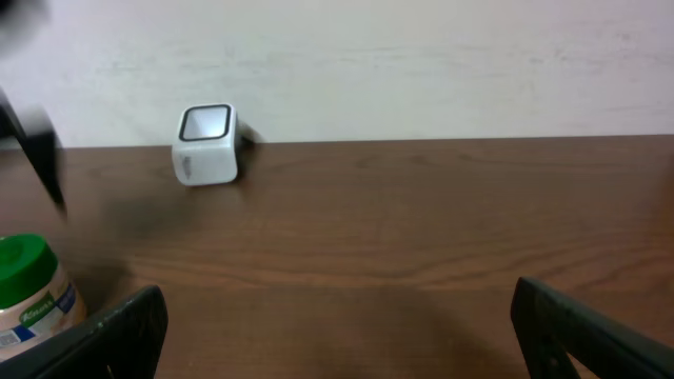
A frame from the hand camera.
required lateral move for the jar @ (43, 308)	Left.
the jar @ (43, 308) approach depth from the gripper tips	13 centimeters.
